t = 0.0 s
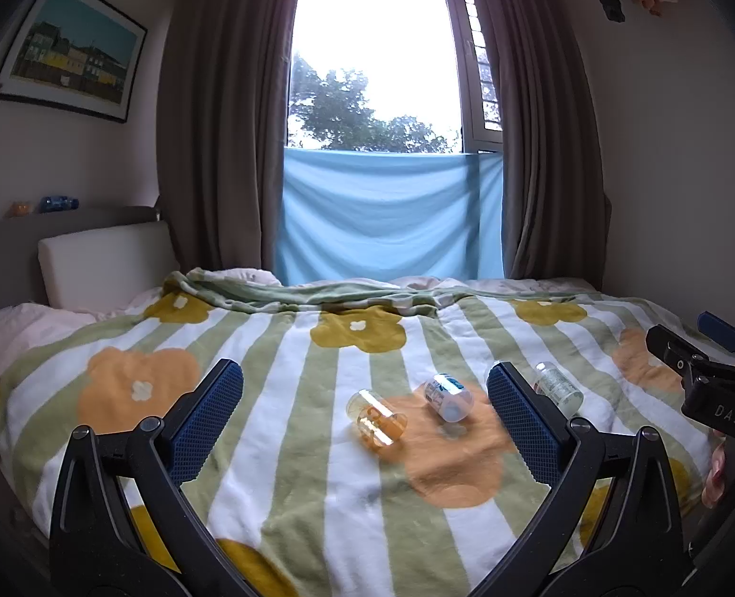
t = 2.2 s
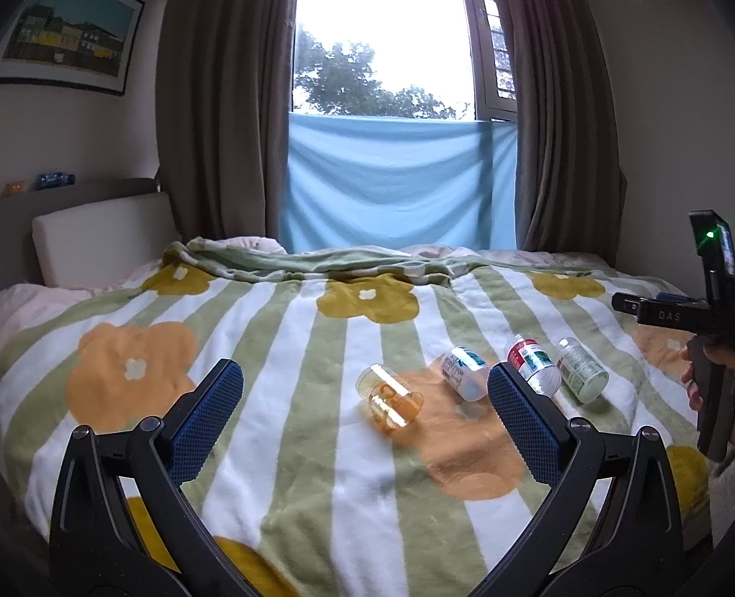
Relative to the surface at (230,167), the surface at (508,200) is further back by 276 millimeters.
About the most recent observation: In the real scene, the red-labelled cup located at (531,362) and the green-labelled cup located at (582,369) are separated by 93 millimeters, point to point.
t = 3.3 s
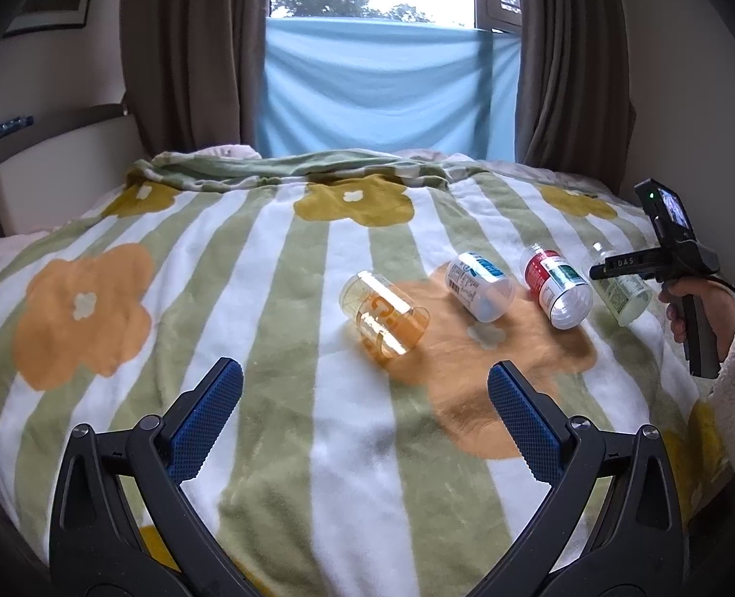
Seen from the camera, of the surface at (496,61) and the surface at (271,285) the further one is the surface at (496,61).
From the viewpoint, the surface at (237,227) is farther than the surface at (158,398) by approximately 249 millimeters.
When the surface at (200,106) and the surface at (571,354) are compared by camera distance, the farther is the surface at (200,106).
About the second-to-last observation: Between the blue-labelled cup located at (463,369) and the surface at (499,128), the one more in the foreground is the blue-labelled cup located at (463,369).
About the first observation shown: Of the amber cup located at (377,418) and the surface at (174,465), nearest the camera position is the surface at (174,465).
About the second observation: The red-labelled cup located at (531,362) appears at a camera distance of 365 millimeters.
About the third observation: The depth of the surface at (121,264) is 335 millimeters.
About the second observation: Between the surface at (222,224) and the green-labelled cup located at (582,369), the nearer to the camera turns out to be the green-labelled cup located at (582,369).
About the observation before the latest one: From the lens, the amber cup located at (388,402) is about 351 millimeters away.
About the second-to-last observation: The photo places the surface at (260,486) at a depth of 260 millimeters.
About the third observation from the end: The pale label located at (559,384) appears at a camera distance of 390 millimeters.
